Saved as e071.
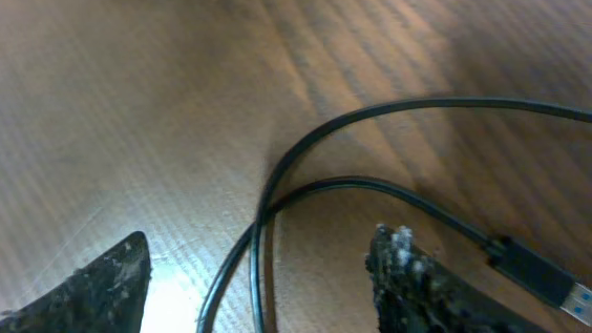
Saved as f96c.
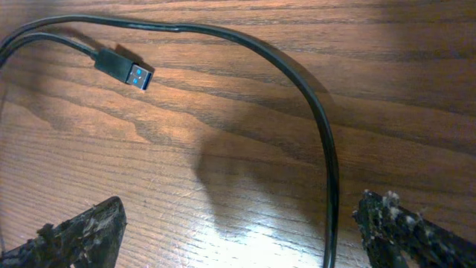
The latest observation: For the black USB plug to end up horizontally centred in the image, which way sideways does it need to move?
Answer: right
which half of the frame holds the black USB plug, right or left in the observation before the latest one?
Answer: right
